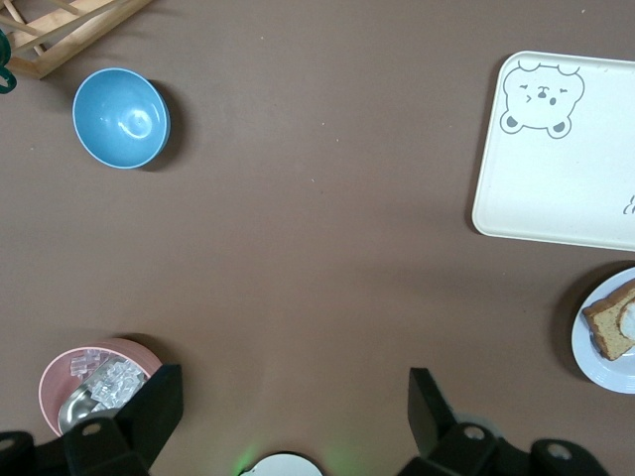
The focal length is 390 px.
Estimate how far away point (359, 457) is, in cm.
70.3
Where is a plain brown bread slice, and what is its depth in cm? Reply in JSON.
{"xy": [602, 312], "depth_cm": 57.2}
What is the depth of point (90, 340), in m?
0.671
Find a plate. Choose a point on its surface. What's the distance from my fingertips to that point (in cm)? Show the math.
Where the fingertips would meet: at (296, 387), depth ≈ 16.4 cm
Plate: at (557, 183), depth ≈ 57.9 cm
Ahead = object depth - fingertip depth = 57.9 - 16.4 = 41.5 cm
Right of the fingertips ≈ 36.9 cm
Down from the fingertips ≈ -15.1 cm
Distance = √(ahead² + right² + down²) = √(41.5² + 36.9² + (-15.1)²) = 57.5 cm
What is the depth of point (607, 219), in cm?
58.9
